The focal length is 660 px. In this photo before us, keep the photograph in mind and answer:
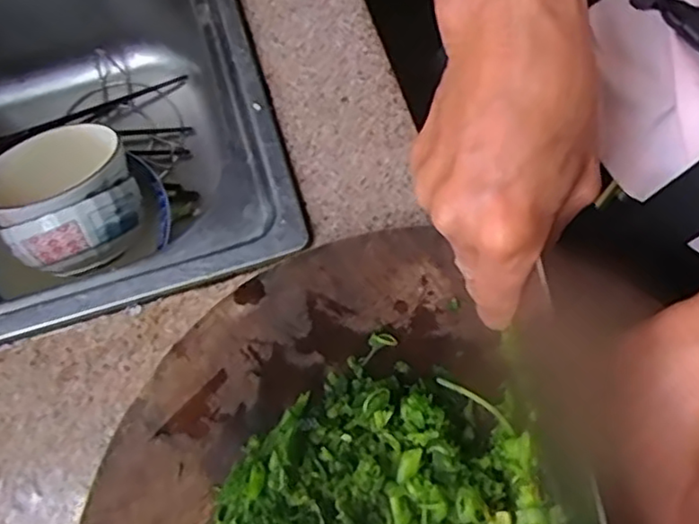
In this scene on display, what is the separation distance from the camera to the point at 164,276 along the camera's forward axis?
0.426 metres

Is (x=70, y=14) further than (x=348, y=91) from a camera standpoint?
Yes

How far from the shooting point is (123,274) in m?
0.445

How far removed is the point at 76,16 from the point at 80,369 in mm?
378

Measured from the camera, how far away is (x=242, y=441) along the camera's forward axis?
359 mm

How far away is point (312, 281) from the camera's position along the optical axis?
38.9 cm

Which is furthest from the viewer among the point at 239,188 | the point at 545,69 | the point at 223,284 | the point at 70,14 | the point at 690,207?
the point at 70,14

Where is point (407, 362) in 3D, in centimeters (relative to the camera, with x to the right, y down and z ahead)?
(3.3, 5.6, 36.9)

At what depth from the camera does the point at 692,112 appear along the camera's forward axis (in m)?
0.316

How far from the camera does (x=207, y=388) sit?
36.9 centimetres

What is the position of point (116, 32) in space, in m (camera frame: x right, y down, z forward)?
(-0.230, -0.226, 0.655)

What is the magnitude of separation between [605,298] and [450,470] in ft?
0.465

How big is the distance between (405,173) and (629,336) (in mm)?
215

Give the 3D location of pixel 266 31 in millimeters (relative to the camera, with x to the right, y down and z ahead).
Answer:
(-63, -174, 500)

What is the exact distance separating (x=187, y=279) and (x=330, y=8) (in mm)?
241

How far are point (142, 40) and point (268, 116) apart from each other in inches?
10.69

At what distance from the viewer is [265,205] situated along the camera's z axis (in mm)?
462

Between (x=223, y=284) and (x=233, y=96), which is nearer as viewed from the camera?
(x=223, y=284)

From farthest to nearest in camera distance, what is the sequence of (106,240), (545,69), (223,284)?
(106,240) → (223,284) → (545,69)

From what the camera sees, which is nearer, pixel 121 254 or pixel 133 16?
pixel 121 254

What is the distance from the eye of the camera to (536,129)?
245 mm

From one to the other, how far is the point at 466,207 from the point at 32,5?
1.743 ft

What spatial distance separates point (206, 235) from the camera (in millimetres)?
458
